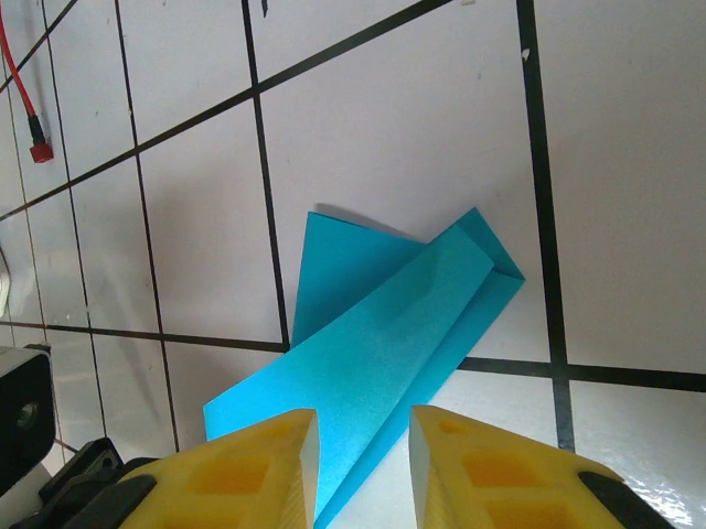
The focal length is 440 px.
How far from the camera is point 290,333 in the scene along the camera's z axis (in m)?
0.168

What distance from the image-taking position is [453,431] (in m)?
0.077

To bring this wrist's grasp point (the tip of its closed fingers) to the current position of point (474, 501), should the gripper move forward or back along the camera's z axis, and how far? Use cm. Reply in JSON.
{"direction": "back", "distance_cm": 3.6}

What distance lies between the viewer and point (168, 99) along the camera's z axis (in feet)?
0.669

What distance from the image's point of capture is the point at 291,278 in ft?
0.540

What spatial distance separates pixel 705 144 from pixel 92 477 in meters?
0.221

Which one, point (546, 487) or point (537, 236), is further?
point (537, 236)

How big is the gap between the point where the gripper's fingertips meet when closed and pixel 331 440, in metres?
0.044

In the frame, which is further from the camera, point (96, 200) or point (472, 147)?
point (96, 200)

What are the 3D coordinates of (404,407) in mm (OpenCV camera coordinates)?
(16, 43, 136)

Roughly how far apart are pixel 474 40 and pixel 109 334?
270mm

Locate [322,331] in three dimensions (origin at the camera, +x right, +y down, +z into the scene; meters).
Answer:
(-0.009, 0.018, 0.130)

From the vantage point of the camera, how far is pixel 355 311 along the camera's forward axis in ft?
0.417

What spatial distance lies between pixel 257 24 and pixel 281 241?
0.081m

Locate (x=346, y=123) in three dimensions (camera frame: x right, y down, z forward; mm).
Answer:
(-2, -47, 140)

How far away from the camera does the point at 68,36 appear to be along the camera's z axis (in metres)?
0.266

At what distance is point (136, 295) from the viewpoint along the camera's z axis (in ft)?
0.811

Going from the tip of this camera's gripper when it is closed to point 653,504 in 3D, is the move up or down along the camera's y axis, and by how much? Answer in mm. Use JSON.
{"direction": "down", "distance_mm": 19}

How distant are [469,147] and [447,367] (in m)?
0.062

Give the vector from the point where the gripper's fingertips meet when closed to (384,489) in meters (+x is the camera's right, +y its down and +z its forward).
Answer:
(0.009, 0.041, 0.055)

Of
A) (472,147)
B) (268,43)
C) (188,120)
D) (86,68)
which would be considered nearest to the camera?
(472,147)

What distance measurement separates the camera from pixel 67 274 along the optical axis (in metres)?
0.312

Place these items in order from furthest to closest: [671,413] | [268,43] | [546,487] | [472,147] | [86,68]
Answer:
1. [86,68]
2. [268,43]
3. [472,147]
4. [671,413]
5. [546,487]

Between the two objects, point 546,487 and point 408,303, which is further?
point 408,303

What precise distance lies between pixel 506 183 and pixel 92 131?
25.4 cm

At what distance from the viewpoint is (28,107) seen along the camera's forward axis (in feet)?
0.977

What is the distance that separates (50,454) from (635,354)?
46.9 cm
